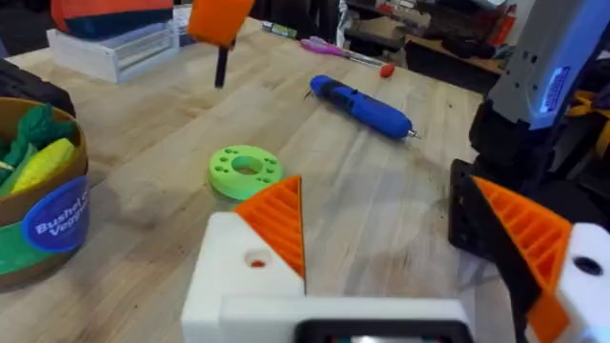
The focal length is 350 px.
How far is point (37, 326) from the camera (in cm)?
25.2
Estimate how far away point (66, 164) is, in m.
0.250
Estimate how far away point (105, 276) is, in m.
0.293
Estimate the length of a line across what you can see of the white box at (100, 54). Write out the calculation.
Actual span ≈ 20.6 cm
Opposite edges: (53, 58), (178, 50)
Span in pixels = √((178 − 53)² + (58 − 50)²) = 125 px
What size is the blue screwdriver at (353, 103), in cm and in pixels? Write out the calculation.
Actual span ≈ 21.6 cm
Opposite edges: (311, 82), (417, 135)
Span in pixels = √((417 − 311)² + (135 − 82)²) = 119 px
